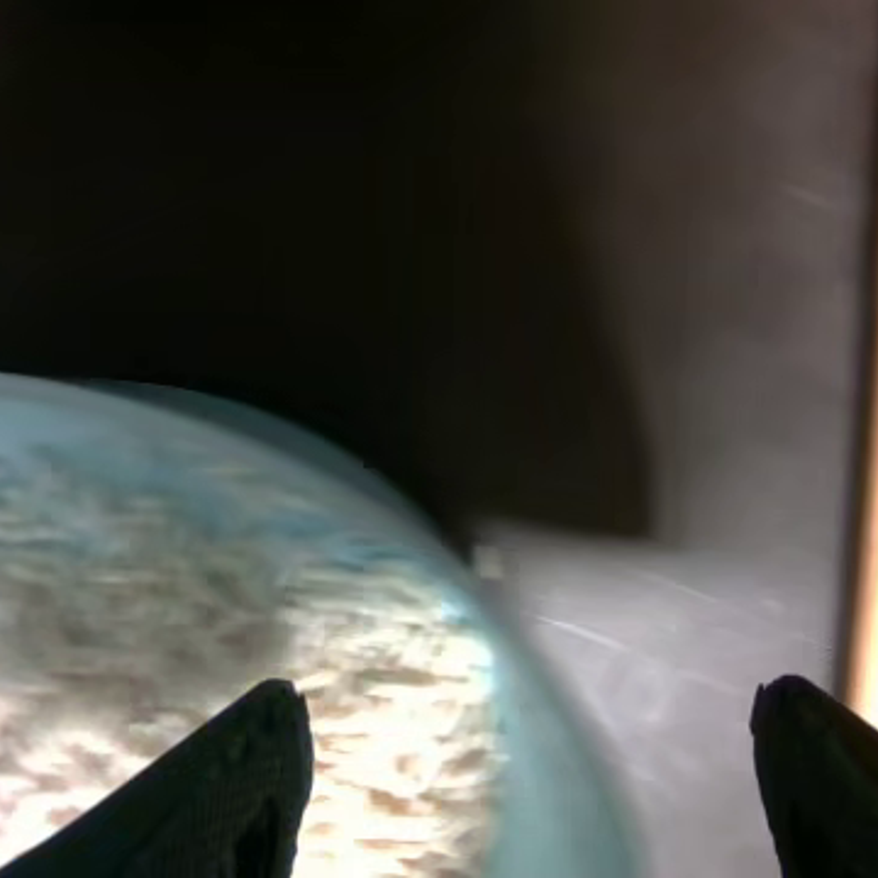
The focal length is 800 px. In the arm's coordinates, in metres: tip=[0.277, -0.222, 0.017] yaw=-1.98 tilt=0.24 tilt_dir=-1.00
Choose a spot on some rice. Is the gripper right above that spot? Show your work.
Rice: at (62, 606)
Going straight down, the gripper lands at: (500, 637)
Error right in the image ≈ -0.059 m
Error up in the image ≈ 0.008 m
Image right, in the arm's axes = (cos(yaw), sin(yaw)) = (cos(-1.98), sin(-1.98)) = (-0.398, -0.917)
Image up, in the arm's axes = (-sin(yaw), cos(yaw)) = (0.917, -0.398)
Move = error right * image right + error up * image up = -0.059 * (-0.398, -0.917) + 0.008 * (0.917, -0.398) = (0.031, 0.051) m
Goal = tip + move = (0.277, -0.222) + (0.031, 0.051) = (0.308, -0.171) m
Distance to move = sqrt(0.031^2 + 0.051^2) = 0.060 m
Lined up (within 0.02 m)? 0.060 >= 0.02, so no
